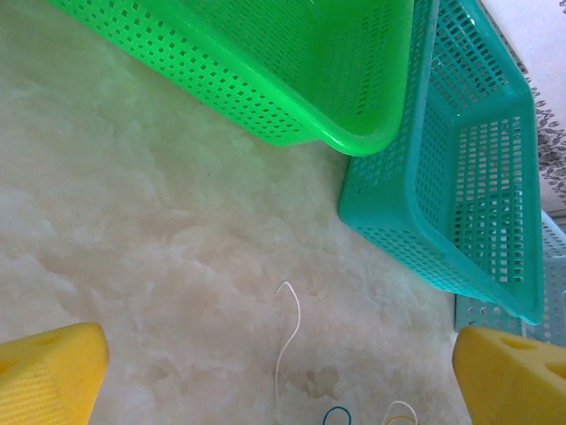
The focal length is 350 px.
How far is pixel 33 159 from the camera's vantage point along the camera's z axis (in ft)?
0.67

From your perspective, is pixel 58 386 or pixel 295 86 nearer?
pixel 58 386

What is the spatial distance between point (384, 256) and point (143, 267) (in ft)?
0.85

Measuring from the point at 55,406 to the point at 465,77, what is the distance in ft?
1.88

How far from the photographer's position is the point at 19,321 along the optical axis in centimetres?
18.5

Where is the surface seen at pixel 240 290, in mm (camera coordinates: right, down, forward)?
(-29, 58, 270)

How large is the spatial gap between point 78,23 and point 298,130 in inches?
6.54

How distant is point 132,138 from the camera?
0.790 feet

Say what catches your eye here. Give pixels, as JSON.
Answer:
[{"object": "whitish cable", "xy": [288, 341]}]

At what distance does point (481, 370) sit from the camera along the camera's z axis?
0.08 m

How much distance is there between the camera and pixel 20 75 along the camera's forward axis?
0.21 metres

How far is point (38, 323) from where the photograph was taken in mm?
190

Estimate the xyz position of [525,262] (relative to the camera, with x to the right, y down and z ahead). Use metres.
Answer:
(0.282, 0.053, 0.390)

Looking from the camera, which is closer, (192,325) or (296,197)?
(192,325)

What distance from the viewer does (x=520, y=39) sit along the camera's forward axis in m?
0.46

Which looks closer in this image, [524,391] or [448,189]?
[524,391]

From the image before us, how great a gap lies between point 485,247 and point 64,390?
1.517 ft

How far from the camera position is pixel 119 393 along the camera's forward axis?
0.21 meters
